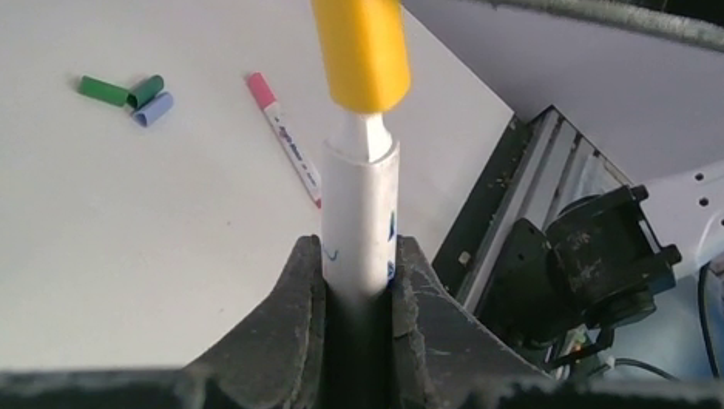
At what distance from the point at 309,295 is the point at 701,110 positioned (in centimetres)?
72.8

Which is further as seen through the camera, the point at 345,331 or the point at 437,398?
the point at 345,331

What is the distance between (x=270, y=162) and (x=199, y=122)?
60mm

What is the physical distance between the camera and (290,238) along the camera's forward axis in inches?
18.69

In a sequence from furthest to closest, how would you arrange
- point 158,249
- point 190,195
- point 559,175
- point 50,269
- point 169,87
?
point 559,175 → point 169,87 → point 190,195 → point 158,249 → point 50,269

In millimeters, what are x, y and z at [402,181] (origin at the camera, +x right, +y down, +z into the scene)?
(35, -21, 573)

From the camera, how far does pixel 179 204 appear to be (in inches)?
17.20

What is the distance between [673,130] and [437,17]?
0.976 feet

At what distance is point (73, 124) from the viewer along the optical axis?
1.383 ft

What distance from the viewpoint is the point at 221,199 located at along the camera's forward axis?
45.7 centimetres

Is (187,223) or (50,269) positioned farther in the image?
(187,223)

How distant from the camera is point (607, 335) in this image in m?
0.50

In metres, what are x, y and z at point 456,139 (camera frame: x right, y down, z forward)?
(0.092, -0.064, 0.647)

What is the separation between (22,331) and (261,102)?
245 mm

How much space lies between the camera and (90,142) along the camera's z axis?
42.1 cm

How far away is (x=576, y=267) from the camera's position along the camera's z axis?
1.521ft

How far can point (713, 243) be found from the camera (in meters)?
0.43

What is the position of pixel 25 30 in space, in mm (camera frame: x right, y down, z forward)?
(-224, -116, 436)

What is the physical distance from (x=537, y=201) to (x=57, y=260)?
0.45 metres

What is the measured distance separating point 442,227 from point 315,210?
0.13m

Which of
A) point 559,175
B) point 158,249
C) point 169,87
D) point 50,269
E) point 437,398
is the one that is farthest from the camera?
point 559,175

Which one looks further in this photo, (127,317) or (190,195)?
(190,195)

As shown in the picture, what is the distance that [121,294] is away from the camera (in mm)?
385
